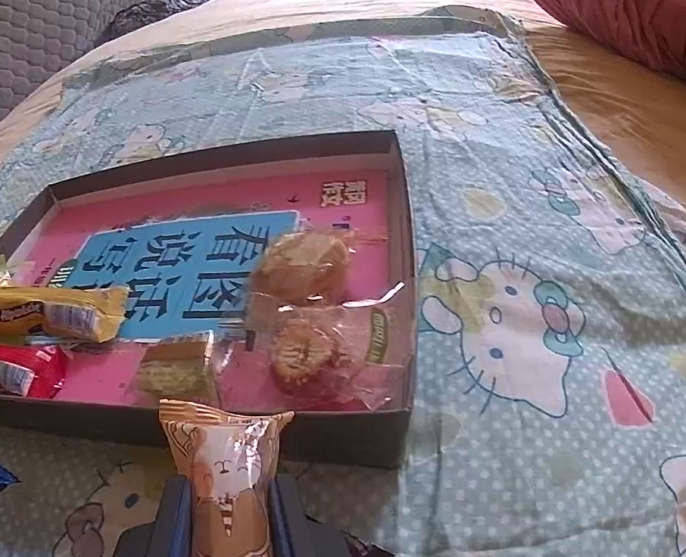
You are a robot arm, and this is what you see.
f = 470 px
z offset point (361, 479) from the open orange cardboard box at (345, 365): Can't see any open orange cardboard box
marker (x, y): No marker in view
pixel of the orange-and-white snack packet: (228, 521)
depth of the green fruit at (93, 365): Not visible
